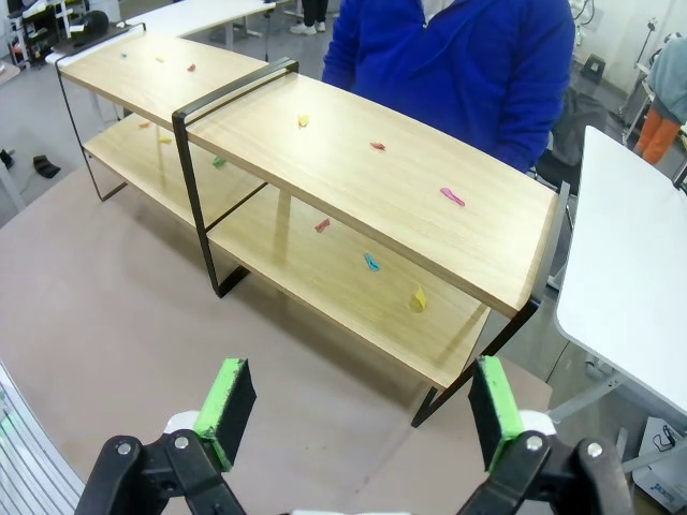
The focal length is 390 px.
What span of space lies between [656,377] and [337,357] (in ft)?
2.415

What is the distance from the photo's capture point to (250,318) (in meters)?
0.642

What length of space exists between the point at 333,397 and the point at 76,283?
21.21 inches

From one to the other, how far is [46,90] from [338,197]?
4.139 meters

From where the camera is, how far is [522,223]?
1.192ft

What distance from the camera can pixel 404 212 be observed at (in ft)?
1.138

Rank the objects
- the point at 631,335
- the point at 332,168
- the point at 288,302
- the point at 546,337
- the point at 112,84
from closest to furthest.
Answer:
the point at 332,168 → the point at 112,84 → the point at 288,302 → the point at 631,335 → the point at 546,337

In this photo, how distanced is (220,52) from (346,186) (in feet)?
1.267

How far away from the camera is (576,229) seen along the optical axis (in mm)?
921

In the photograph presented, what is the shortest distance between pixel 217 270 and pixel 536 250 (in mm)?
552

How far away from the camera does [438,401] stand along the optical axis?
452mm

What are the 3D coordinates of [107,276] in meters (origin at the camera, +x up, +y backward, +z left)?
(-0.022, -0.654, 0.458)

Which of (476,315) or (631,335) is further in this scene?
(631,335)

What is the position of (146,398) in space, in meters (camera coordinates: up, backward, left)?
(-0.210, -0.529, 0.311)

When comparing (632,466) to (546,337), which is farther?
(546,337)

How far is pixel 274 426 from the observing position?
1.756ft

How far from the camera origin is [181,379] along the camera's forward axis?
559mm

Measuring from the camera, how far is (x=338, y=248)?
1.798 ft

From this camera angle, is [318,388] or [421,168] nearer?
[421,168]

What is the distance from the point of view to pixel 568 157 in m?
1.991

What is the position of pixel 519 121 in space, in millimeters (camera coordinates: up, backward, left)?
(249, -592, -303)

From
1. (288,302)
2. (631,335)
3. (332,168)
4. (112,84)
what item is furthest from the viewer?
(631,335)

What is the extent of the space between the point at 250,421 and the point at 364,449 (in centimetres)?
17.4
